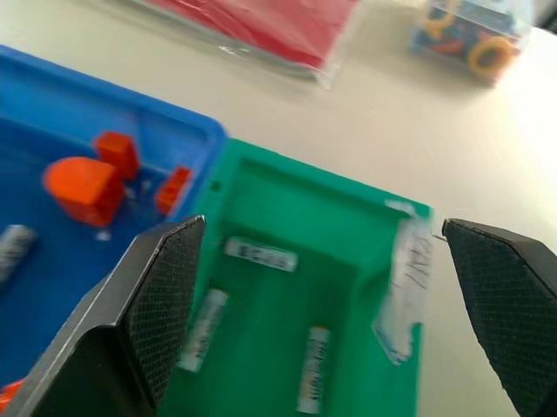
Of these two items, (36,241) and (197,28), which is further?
(197,28)

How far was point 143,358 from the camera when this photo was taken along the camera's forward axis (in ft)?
0.199

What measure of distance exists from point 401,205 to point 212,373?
0.460 feet

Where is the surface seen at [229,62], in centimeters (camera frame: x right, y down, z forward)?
(-4.5, -14.6, 34.1)

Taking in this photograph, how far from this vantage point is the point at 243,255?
0.225 metres

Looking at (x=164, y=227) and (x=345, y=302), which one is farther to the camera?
(x=345, y=302)

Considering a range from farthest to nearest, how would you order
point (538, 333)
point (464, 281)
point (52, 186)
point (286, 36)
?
point (286, 36), point (52, 186), point (464, 281), point (538, 333)

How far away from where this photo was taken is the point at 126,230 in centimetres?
21.7

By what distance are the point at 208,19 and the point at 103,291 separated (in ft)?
1.181

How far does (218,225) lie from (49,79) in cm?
14.8

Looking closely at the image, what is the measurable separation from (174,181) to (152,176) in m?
0.030

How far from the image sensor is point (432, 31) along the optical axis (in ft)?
1.286

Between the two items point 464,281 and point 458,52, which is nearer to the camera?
point 464,281

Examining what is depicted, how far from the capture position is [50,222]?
0.216m

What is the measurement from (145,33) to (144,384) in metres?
0.369

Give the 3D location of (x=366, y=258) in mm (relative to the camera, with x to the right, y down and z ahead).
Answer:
(59, 32, 219)

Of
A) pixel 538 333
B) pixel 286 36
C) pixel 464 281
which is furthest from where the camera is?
pixel 286 36

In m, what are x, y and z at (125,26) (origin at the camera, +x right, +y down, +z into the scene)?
(-0.152, -0.186, 0.346)

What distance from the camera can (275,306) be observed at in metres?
0.216

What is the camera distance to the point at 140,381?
61 millimetres

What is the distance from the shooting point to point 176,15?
35.9 cm

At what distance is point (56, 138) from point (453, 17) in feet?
1.354

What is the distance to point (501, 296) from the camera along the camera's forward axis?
0.075 meters
